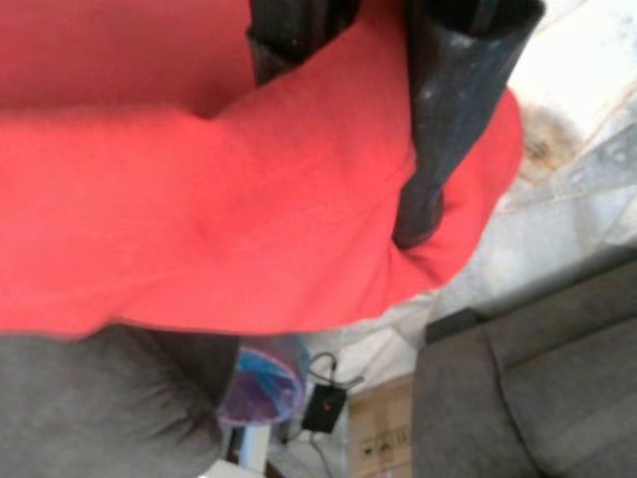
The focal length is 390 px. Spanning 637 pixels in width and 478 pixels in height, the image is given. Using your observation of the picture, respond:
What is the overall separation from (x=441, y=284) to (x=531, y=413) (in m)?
0.699

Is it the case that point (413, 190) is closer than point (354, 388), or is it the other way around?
point (413, 190)

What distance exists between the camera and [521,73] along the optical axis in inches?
25.57

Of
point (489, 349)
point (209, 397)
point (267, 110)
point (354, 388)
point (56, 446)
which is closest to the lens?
point (267, 110)

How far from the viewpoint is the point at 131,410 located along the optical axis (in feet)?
1.173

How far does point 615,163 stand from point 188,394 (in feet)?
2.680

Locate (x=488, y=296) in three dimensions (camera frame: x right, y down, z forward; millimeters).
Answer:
(397, 127, 930)

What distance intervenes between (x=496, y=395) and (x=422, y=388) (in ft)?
0.521

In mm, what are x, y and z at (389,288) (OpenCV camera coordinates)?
(17, 11, 96)

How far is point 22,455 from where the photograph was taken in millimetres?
366

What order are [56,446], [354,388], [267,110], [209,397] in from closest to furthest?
[267,110]
[56,446]
[209,397]
[354,388]

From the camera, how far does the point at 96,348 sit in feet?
1.155

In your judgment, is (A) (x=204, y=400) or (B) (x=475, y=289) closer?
(A) (x=204, y=400)

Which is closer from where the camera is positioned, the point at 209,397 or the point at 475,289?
the point at 209,397

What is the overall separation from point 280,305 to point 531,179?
2.656 ft

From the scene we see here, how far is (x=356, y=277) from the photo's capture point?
78 mm

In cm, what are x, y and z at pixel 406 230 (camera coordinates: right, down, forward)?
(2.0, -0.3, 9.1)

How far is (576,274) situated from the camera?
0.877 metres

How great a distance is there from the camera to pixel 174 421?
0.377 meters

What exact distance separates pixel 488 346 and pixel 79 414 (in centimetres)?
74.4

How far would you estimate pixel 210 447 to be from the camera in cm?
40.0

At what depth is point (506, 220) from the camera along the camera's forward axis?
2.665ft

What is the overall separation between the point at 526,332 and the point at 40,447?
0.802 metres
